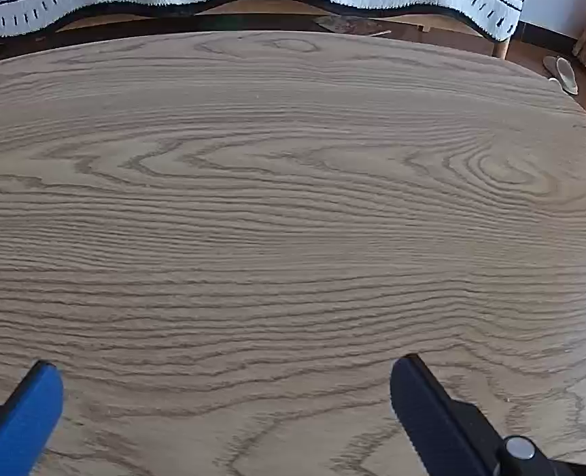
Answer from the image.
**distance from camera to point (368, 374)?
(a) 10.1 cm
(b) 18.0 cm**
b

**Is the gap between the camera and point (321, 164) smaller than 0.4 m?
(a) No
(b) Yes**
b

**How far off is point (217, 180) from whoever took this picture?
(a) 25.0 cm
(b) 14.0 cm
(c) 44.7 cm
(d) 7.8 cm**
a

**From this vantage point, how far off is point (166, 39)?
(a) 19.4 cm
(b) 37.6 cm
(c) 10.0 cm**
b

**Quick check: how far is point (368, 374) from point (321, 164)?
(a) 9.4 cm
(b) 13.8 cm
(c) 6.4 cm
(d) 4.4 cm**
b

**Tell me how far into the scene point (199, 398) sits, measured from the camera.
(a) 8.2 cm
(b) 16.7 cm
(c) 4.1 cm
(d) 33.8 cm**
b

